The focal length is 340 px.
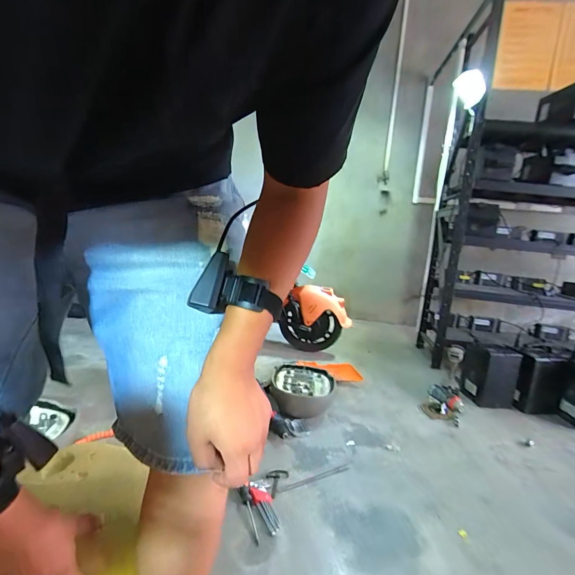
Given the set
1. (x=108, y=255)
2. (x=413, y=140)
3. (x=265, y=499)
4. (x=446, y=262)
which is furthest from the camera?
(x=413, y=140)

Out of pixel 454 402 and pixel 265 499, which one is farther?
pixel 454 402

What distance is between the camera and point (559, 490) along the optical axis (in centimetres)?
101.2

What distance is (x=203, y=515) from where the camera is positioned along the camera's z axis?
0.425m

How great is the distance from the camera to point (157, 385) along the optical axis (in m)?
0.395

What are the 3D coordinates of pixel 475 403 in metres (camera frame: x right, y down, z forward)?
(0.872, 0.537, 1.571)

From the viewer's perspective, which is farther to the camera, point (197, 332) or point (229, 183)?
point (229, 183)

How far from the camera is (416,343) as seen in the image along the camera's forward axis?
2240 millimetres

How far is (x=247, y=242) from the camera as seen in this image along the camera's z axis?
0.407 m

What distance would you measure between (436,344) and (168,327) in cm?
180.8

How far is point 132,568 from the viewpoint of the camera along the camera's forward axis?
0.476 metres

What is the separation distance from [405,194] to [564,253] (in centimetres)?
111.4

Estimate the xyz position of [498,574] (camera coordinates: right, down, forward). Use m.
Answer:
(0.480, 0.653, 0.773)

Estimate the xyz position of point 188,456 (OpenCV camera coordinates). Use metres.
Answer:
(-0.112, 0.190, 0.382)

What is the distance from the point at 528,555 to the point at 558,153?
5.482 feet

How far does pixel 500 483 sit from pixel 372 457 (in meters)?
0.387

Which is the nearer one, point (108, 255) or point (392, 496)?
point (108, 255)

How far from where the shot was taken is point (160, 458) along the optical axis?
0.390 m

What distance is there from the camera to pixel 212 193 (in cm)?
46.6

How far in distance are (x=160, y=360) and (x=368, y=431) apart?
1.057 meters

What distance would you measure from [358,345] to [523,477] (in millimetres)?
1137

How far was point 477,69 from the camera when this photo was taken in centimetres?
167.9

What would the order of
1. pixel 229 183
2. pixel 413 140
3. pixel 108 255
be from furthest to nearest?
pixel 413 140 > pixel 229 183 > pixel 108 255
